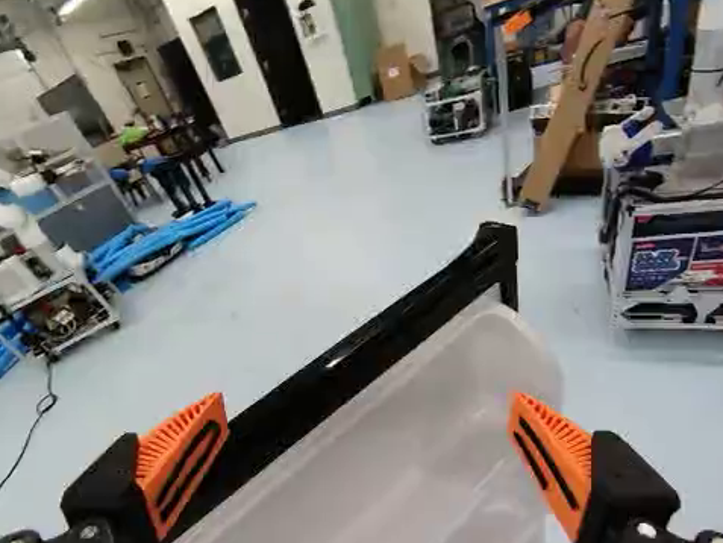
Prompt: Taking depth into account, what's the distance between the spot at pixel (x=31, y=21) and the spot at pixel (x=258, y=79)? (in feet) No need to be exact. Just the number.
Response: 13

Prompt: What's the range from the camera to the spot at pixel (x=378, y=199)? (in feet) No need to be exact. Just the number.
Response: 9

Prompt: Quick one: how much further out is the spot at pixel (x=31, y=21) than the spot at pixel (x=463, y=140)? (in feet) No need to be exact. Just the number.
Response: 10

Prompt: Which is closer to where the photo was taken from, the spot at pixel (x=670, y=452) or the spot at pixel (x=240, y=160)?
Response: spot at pixel (x=670, y=452)

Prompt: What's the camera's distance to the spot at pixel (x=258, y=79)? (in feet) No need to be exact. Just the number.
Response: 22

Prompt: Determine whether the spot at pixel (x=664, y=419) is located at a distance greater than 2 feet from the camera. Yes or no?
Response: yes

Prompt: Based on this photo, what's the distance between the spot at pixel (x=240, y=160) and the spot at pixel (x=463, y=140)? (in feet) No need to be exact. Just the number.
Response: 12

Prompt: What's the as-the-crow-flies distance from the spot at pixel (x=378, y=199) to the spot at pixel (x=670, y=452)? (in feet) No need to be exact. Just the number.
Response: 8

